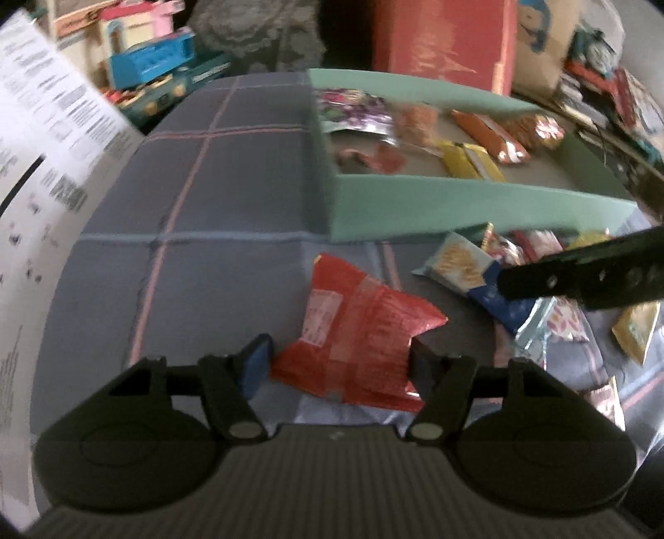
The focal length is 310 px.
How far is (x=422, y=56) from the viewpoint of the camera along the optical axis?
0.55 meters

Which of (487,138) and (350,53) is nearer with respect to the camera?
(487,138)

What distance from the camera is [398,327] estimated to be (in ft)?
0.46

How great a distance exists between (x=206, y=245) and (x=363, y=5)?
0.83m

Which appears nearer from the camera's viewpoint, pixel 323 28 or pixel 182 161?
pixel 182 161

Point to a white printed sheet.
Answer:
(50, 145)

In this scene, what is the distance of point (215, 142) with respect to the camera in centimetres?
29.8

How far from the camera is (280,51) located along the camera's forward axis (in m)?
0.79

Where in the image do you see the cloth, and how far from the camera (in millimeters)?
[207, 207], 231 millimeters

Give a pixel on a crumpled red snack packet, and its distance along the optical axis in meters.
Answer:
(356, 344), 0.138 meters

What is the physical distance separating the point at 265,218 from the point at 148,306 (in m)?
0.11

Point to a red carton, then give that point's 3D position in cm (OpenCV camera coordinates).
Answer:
(439, 37), at (23.5, -51.2, 52.1)

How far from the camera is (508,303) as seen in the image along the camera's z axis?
17.3 centimetres

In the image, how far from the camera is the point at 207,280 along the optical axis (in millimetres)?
187

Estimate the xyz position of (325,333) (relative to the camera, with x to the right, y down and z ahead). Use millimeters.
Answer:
(-4, 32, 143)

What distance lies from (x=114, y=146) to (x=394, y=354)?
0.50 metres

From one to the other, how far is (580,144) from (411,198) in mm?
350

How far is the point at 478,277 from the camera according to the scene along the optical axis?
0.19m

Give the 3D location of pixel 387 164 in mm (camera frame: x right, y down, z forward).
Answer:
(41, -79, 230)

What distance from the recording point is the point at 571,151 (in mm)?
332

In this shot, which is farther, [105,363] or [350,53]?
[350,53]
